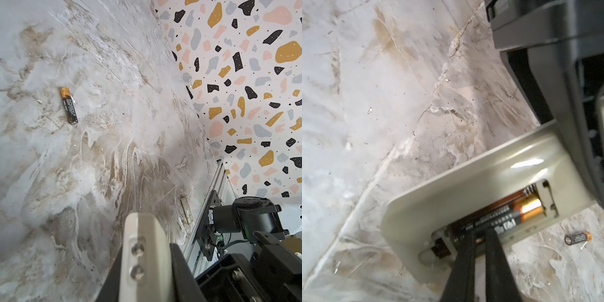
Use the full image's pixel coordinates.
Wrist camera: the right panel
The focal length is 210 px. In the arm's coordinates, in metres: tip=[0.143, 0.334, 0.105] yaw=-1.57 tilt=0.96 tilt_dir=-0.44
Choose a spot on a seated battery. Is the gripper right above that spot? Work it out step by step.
Seated battery: pixel (509, 215)
Where the gripper would land: (420, 227)
Offset right in the image ≈ 0.009 m
Offset up in the image ≈ 0.010 m
Image right, in the arm's axes = (cos(yaw), sin(yaw)) = (cos(-1.57), sin(-1.57)) = (0.001, -1.000)
Image up, in the arm's axes = (-sin(yaw), cos(yaw)) = (1.000, 0.001)
Move = offset right × image right + offset up × image up = 0.009 × (0.001, -1.000) + 0.010 × (1.000, 0.001) = (0.010, -0.009) m
Goal = tip + move = (0.143, 0.334) + (0.010, -0.009) = (0.153, 0.325) m
Distance to move = √(0.010² + (-0.009)²) = 0.013 m
Lined up (within 0.02 m)? 0.013 < 0.02, so yes
